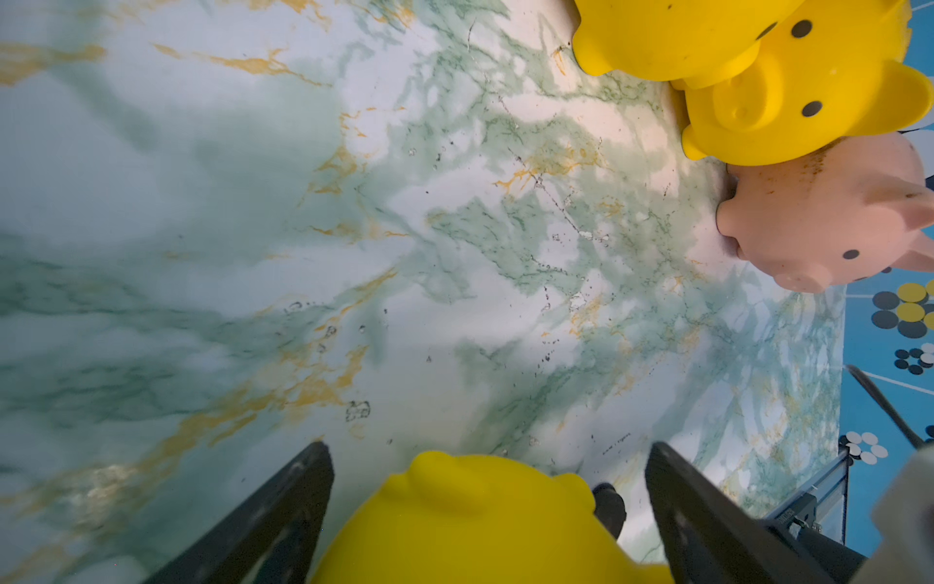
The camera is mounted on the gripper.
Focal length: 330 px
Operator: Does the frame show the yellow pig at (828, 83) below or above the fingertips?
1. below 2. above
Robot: 2
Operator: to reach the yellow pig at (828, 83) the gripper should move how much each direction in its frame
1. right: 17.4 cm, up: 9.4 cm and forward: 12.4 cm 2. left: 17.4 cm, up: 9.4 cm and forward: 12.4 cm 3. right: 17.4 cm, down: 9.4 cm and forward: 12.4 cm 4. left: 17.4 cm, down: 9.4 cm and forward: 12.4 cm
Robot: 1
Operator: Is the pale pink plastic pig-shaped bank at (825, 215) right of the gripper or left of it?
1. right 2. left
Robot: 1
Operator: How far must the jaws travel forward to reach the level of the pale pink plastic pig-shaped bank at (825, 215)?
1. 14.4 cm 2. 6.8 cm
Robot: 1
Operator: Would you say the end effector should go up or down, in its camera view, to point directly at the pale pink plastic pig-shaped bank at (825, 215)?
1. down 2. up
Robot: 2
